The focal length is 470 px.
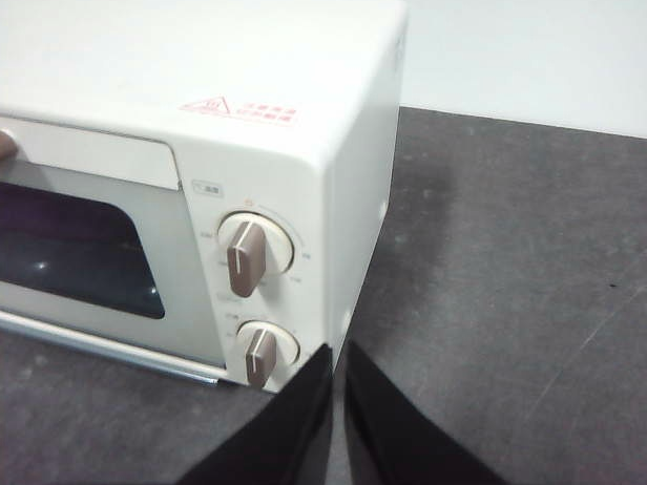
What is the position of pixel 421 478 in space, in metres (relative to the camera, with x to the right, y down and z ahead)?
(0.014, 0.033, 0.066)

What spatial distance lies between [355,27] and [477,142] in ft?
1.165

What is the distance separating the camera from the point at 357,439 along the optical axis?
95mm

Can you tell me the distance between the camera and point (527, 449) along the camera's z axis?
298 millimetres

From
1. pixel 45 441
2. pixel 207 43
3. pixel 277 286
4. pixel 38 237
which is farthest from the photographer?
pixel 45 441

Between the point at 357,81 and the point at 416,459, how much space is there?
19.2cm

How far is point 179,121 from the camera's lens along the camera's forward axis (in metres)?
0.194

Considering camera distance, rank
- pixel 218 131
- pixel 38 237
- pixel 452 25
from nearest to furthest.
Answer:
pixel 218 131 → pixel 38 237 → pixel 452 25

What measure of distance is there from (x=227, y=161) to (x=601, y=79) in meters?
0.552

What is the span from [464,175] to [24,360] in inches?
17.60

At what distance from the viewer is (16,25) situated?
0.272 m

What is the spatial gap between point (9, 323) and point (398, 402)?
35.0 centimetres

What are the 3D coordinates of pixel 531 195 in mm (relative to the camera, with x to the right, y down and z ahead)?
(223, -50, 503)

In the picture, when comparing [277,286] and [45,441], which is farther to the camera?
[45,441]

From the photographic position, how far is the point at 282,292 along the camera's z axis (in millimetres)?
232

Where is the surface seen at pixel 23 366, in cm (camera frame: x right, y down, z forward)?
(-21.5, 8.9, 34.6)

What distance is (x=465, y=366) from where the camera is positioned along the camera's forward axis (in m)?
0.345

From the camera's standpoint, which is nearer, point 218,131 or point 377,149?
point 218,131

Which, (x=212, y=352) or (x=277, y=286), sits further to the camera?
(x=212, y=352)

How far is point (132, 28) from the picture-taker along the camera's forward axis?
0.269 metres

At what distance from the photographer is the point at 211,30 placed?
26.8 cm

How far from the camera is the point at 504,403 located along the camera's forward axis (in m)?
0.322

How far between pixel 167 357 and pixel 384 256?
0.681ft
